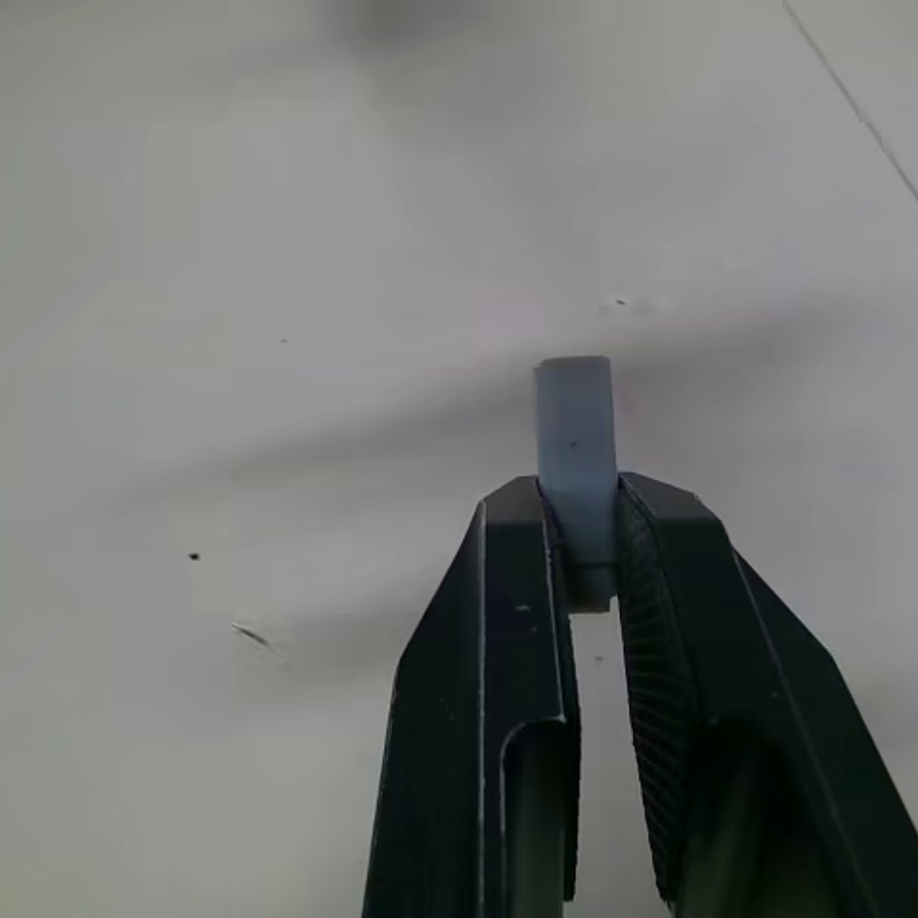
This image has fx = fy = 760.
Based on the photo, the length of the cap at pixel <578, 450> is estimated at 0.032 metres.
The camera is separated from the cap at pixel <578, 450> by 0.093 metres.
